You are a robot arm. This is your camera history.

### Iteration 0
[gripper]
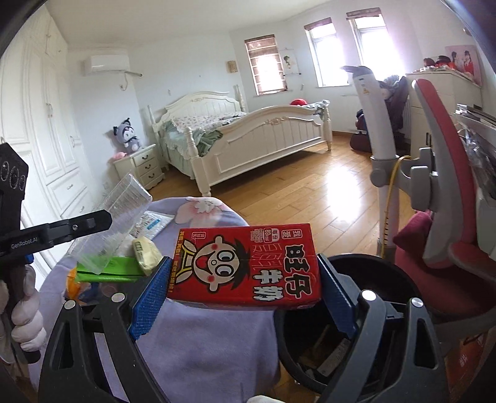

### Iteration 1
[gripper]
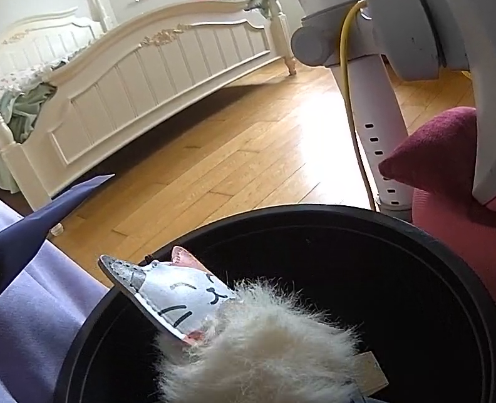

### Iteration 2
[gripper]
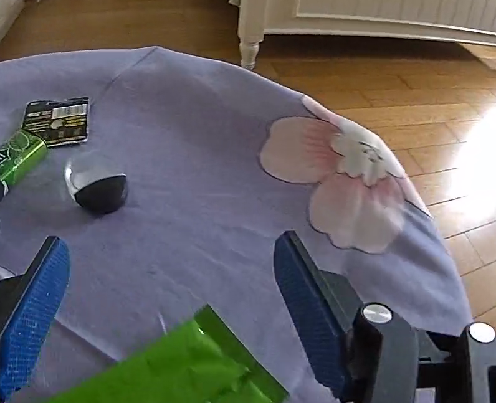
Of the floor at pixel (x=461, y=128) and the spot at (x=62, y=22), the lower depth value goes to the floor at pixel (x=461, y=128).
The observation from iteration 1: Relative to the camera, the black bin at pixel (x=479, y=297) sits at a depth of 0.18 metres.
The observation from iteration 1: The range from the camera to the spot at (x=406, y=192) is 0.48 metres.
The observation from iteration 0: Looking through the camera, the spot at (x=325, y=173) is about 1.75 metres away.
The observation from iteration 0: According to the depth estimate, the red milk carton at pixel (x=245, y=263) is 0.10 metres from the camera.
